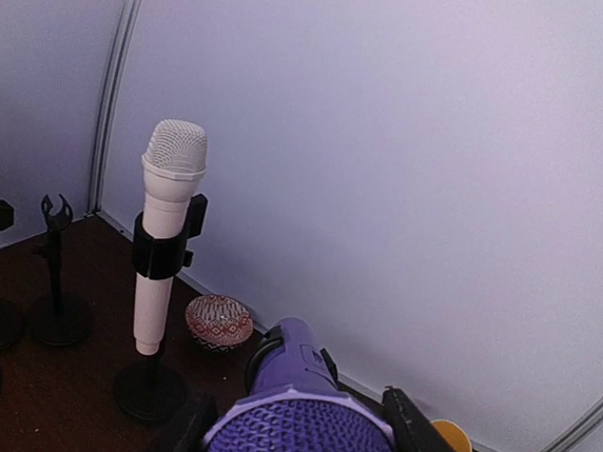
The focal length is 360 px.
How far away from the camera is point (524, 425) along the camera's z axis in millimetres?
532

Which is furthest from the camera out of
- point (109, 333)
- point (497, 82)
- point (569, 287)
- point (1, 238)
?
point (1, 238)

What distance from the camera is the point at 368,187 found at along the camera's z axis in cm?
53.7

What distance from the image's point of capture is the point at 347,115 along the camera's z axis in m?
0.517

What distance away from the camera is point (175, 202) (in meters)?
0.254

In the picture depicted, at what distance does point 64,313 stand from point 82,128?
0.420 meters

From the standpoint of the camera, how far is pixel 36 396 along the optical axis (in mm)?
358

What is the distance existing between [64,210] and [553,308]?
73.6 centimetres

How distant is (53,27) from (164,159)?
53.9cm

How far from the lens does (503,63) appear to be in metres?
0.405

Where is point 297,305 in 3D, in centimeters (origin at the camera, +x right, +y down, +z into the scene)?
(-0.6, 14.5, 64.6)

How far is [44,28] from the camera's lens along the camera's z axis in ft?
1.512

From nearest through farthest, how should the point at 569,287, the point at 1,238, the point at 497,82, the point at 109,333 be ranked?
1. the point at 497,82
2. the point at 569,287
3. the point at 109,333
4. the point at 1,238

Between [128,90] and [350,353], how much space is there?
70.3cm

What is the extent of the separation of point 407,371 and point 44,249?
626 millimetres

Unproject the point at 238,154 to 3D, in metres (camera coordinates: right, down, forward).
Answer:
(-0.109, -0.124, 0.608)

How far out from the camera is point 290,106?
547 millimetres

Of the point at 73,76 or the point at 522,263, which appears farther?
the point at 73,76

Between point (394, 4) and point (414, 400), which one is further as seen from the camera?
point (414, 400)

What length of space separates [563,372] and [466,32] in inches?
22.95

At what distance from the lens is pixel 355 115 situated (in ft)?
1.679

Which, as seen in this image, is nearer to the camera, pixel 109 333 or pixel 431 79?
pixel 431 79

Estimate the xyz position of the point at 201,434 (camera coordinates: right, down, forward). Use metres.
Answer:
(-0.023, 0.049, 0.072)
